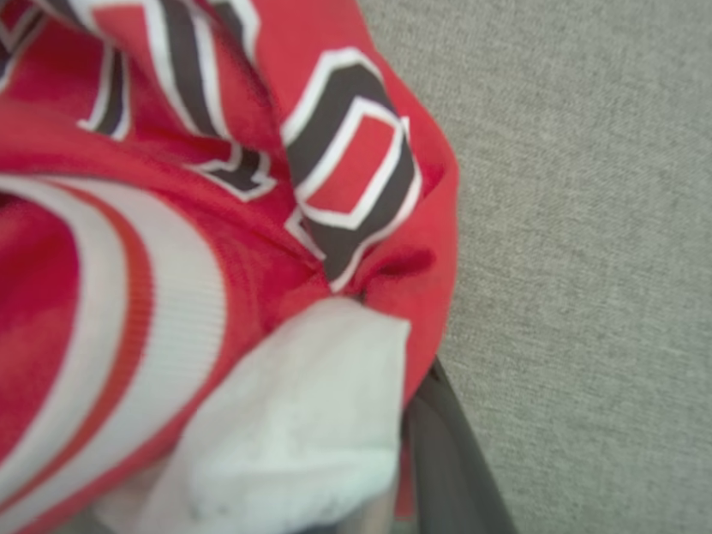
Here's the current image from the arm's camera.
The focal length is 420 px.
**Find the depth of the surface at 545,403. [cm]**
It's 9.8 centimetres away.

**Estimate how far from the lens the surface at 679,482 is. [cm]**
Somewhere near 9.8 centimetres.

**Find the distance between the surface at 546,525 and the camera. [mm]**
93 millimetres from the camera.

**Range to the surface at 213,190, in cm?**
8.3 centimetres from the camera.

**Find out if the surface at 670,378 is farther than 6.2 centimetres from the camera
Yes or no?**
Yes

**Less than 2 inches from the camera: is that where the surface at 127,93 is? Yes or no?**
No

